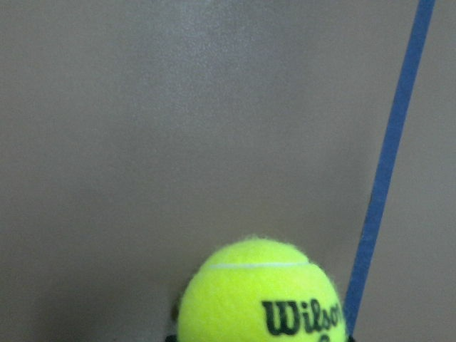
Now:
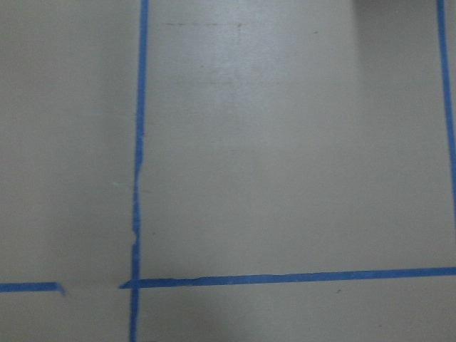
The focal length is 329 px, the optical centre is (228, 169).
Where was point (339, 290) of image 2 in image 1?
out of view
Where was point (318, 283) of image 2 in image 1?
out of view
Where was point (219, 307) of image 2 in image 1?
out of view
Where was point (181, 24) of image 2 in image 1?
out of view
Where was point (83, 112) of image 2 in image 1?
out of view
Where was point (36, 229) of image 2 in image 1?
out of view
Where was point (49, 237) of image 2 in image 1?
out of view
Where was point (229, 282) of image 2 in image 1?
out of view
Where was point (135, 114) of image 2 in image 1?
out of view
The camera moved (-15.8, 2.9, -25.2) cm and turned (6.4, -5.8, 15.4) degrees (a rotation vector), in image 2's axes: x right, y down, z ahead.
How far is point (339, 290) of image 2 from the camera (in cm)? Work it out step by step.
Same point in image 1: out of view, so can't triangulate
Estimated depth ~ 39.9 cm
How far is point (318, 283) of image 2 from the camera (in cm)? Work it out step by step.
Same point in image 1: out of view, so can't triangulate
Estimated depth ~ 39.8 cm
